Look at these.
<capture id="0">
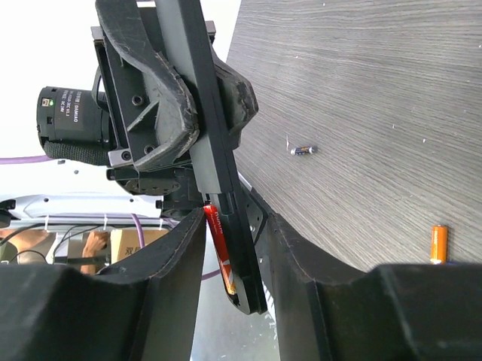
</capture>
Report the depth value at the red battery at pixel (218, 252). 13.5cm
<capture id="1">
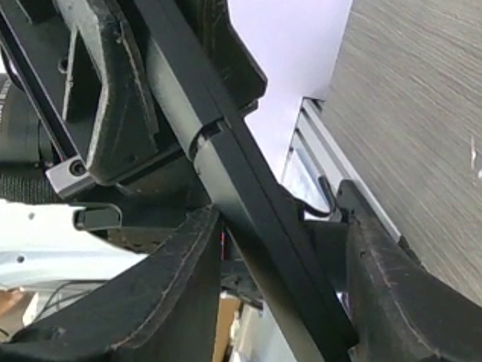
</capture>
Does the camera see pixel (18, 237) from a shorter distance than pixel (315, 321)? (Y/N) N
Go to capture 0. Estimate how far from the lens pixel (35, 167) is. 32.7cm
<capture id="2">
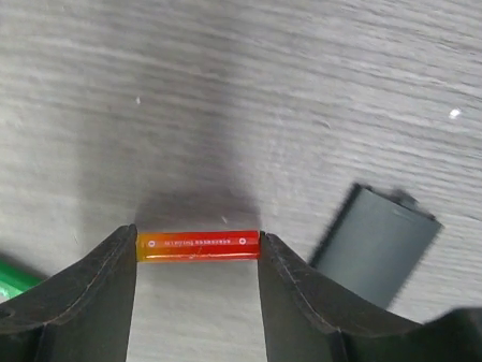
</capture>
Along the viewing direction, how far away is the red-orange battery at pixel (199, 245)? 14.0cm
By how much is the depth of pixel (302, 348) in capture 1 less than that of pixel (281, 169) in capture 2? 2.5cm
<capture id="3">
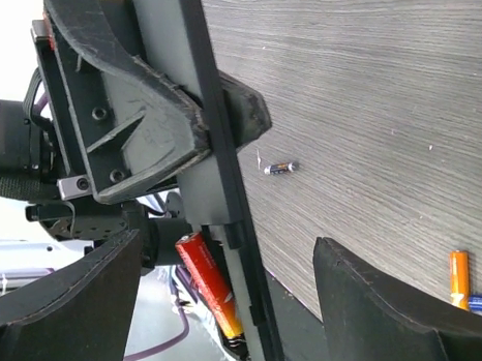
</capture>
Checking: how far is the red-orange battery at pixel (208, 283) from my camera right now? 15.2cm
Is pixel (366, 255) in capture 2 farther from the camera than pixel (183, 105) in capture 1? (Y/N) Y
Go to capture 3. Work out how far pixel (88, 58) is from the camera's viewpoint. 16.1cm
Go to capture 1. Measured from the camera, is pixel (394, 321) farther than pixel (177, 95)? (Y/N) N
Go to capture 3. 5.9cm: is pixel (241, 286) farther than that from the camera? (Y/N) Y
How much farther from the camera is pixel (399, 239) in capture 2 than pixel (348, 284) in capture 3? 5.9cm
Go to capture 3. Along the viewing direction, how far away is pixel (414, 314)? 7.5cm
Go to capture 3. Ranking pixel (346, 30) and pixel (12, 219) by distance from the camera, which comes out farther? pixel (346, 30)
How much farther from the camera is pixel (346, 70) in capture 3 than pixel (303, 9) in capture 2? 21.6cm
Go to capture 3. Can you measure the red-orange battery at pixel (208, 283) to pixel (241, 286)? 1.7cm
